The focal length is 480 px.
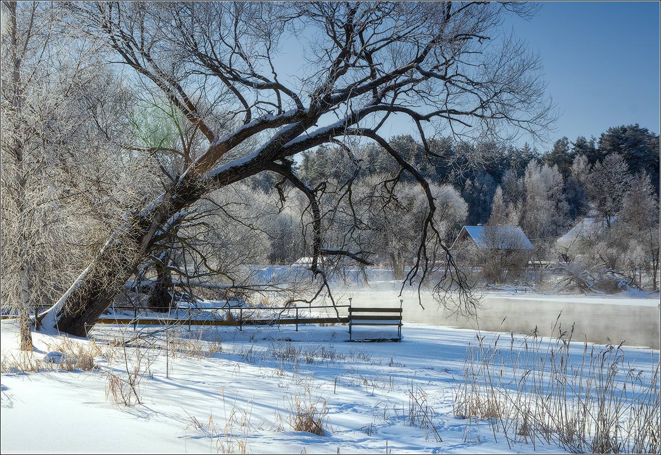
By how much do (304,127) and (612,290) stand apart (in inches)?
1009

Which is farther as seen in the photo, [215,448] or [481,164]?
[481,164]

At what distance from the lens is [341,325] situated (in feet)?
47.3

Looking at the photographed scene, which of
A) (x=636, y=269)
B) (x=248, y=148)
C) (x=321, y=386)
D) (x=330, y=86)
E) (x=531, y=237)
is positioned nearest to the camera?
(x=321, y=386)

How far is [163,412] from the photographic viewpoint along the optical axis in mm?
3643

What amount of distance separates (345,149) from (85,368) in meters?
4.18

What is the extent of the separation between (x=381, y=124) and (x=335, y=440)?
519 cm

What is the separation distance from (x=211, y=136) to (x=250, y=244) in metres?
5.67

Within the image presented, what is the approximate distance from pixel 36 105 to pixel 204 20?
313 cm

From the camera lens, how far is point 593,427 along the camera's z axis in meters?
4.53

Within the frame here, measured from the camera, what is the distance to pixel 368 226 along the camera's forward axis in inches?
385

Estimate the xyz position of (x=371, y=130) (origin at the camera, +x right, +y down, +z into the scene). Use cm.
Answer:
(64, -152, 742)

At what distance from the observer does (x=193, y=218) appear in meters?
9.10

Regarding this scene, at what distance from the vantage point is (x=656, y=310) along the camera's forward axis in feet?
72.2

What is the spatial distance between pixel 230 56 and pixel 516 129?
5.06 m

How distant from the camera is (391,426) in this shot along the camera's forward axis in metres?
3.96

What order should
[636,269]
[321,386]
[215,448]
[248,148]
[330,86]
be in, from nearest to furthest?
[215,448] → [321,386] → [330,86] → [248,148] → [636,269]

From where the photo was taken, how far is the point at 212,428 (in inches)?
128

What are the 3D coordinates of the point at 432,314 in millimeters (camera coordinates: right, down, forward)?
(4653, 3989, 21719)

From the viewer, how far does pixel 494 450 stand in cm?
336

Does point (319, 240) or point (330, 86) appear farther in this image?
point (319, 240)

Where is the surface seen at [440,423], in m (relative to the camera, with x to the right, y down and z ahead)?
(0.96, 1.72, 4.16)

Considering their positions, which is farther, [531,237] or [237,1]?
[531,237]
